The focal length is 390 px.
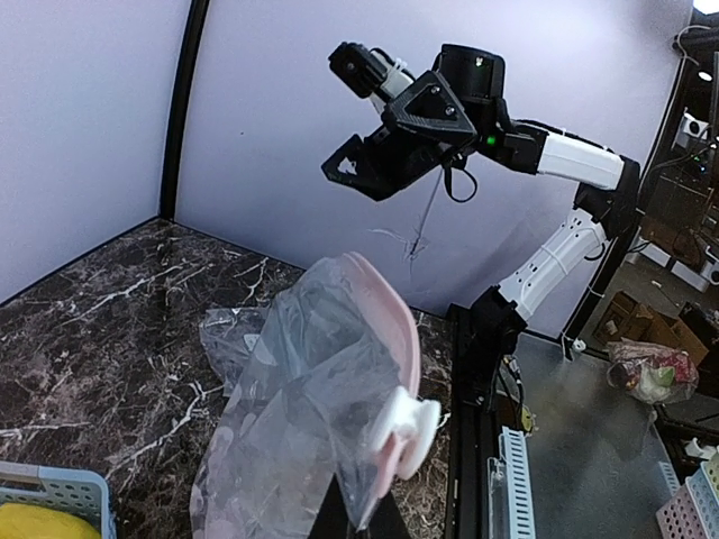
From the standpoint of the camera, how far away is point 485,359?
59.8 cm

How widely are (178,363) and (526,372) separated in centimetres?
60.8

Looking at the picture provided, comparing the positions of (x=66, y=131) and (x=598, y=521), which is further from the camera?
(x=66, y=131)

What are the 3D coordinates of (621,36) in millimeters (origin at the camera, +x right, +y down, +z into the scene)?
(527, -454, 520)

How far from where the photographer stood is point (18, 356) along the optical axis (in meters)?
0.380

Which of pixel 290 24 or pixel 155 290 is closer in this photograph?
pixel 155 290

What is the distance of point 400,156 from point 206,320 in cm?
38.6

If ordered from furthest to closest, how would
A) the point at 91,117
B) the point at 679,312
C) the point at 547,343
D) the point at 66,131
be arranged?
the point at 679,312
the point at 547,343
the point at 91,117
the point at 66,131

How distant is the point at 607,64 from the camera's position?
1.817 ft

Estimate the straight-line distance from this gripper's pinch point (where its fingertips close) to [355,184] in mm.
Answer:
265

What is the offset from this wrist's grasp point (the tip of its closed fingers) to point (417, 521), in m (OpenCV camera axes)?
(0.073, 0.228, 0.275)

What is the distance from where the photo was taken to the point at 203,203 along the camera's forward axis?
2.888 ft

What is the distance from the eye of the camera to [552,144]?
1.315 ft

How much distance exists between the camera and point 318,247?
33.66 inches

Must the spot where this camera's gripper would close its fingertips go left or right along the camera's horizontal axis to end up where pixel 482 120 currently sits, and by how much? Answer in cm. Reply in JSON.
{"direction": "right", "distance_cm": 14.4}

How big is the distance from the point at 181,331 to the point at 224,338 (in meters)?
0.068

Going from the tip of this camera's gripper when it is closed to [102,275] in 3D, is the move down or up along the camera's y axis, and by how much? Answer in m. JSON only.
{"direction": "up", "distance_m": 0.046}

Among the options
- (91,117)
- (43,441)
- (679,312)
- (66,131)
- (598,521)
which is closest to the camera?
(43,441)

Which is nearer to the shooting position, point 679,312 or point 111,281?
point 111,281

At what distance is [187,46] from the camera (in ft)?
2.309

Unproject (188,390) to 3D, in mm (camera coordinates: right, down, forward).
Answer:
(-208, 153, 450)

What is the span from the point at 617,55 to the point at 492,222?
0.443 m

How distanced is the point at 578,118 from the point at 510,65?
0.166m

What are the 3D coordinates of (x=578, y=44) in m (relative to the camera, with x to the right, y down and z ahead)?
(0.433, -0.430, 0.555)

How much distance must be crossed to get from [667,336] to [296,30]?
11.336 ft

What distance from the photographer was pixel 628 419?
23.78 inches

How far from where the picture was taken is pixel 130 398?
15.99 inches
